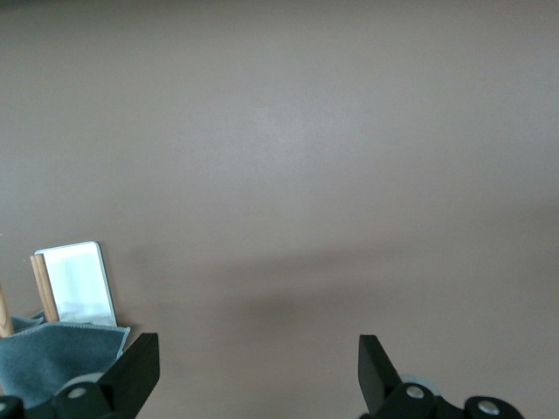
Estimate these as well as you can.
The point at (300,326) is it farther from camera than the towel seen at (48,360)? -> Yes
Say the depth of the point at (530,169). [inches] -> 20.5 in
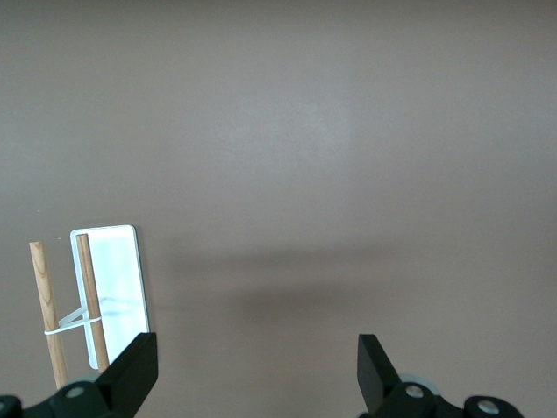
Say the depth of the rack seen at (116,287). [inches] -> 22.2 in
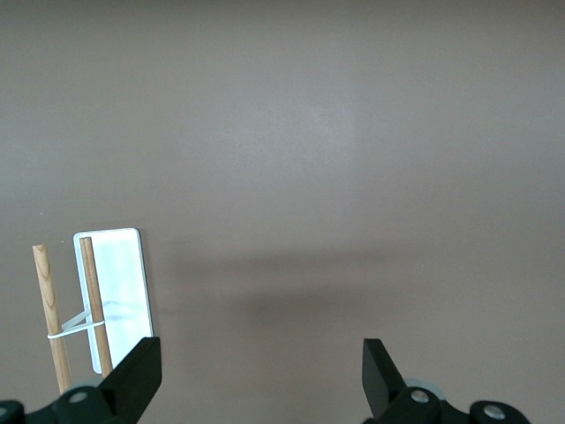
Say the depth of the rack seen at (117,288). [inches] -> 22.1 in
